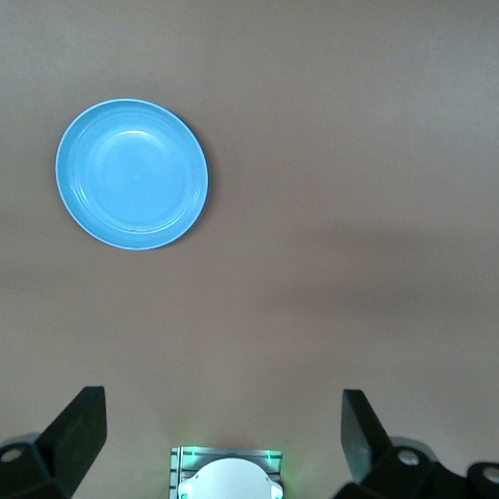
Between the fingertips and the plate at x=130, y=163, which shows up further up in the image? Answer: the plate at x=130, y=163
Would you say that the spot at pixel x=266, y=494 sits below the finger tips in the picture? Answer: yes
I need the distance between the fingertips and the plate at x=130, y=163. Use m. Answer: 0.441m
